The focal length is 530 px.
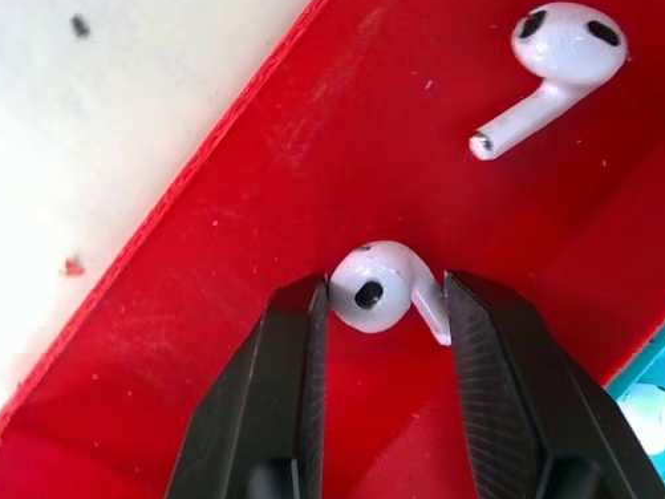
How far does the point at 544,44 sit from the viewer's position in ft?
0.296

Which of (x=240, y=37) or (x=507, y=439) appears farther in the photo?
(x=240, y=37)

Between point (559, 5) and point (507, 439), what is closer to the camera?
point (507, 439)

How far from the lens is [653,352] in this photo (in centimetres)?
8.6

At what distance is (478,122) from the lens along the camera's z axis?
10.4cm

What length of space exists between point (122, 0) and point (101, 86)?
0.049 ft

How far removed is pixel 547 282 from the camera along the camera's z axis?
0.111 meters

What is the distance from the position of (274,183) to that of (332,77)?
23mm

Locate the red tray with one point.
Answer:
(181,260)

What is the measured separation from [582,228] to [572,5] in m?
0.046

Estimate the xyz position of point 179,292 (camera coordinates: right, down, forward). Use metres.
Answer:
(-0.030, 0.008, 0.104)

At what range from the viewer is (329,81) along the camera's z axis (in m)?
0.097

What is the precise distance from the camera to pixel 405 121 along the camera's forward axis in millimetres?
101

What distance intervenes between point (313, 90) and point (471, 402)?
0.061 metres

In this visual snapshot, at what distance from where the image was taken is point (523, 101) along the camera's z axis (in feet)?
0.329

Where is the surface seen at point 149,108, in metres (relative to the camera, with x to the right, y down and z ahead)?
(-0.033, -0.025, 0.095)

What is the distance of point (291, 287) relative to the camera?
0.294ft
